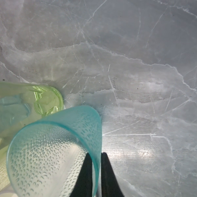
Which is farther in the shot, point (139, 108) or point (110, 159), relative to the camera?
point (110, 159)

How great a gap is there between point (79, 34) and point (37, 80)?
0.11 m

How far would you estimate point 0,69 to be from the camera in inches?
8.68

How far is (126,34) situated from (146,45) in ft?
0.12

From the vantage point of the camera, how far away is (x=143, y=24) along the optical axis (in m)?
0.17

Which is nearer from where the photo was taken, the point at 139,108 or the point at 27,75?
the point at 139,108

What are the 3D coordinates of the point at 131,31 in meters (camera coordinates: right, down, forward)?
(0.052, -0.098, 0.170)

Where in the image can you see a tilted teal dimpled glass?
[53,153]

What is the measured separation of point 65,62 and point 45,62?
0.04 metres

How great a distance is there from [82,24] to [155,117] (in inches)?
7.35

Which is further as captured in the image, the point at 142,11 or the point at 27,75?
the point at 27,75

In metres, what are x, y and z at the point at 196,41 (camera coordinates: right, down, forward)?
(0.141, -0.078, 0.158)

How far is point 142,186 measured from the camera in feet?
0.66

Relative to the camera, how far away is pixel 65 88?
7.94 inches

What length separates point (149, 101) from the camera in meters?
0.18

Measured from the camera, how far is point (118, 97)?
187mm

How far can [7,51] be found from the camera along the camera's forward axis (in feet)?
0.70

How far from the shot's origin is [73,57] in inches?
7.54
